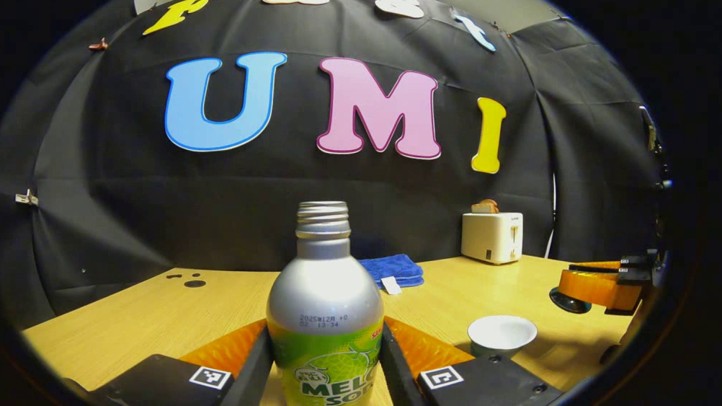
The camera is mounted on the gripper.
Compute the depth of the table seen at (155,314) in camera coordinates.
That's 234 mm.
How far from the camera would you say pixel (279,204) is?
508 mm from the camera.
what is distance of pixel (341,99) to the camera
Approximately 507 mm.
